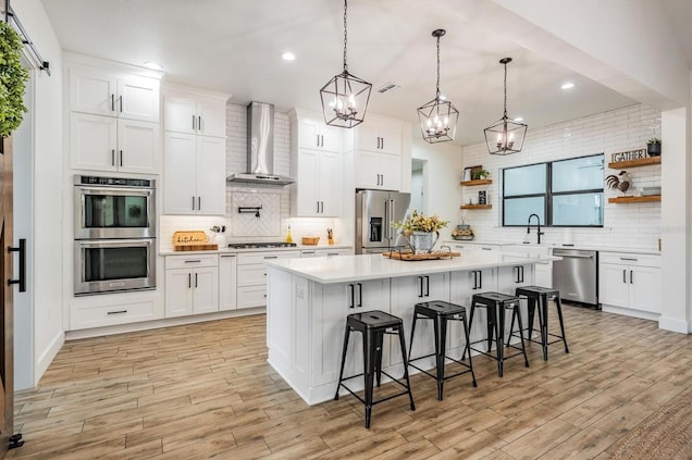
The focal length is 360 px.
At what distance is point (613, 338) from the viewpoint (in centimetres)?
399

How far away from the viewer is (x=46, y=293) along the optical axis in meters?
3.22

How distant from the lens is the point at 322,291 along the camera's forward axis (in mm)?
2555

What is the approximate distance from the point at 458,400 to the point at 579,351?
182 cm

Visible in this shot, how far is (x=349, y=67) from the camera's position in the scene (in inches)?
161

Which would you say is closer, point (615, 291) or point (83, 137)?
point (83, 137)

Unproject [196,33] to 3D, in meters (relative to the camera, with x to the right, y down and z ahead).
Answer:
(-1.43, -1.88, 3.42)

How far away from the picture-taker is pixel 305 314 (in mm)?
2606

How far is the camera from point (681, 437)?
2.15 m

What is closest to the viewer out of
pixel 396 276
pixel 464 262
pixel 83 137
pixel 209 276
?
pixel 396 276

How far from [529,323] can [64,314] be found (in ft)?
16.4

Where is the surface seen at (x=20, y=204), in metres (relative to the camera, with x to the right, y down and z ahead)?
(-2.49, -0.19, 2.74)

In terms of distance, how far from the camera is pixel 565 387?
2.79m

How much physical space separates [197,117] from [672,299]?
6.39m

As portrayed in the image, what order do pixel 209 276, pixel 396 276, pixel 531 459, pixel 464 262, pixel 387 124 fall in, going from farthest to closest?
1. pixel 387 124
2. pixel 209 276
3. pixel 464 262
4. pixel 396 276
5. pixel 531 459

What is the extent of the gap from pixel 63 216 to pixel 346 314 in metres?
3.28

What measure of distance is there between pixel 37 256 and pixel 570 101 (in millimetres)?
6516

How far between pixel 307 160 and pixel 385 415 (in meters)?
4.14

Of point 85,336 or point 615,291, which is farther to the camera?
point 615,291

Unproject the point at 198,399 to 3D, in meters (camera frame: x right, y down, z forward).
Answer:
(-1.07, 1.23, 2.60)

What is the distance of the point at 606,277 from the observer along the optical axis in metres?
5.22

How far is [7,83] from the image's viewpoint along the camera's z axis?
4.49 ft

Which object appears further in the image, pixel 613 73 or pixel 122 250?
pixel 122 250
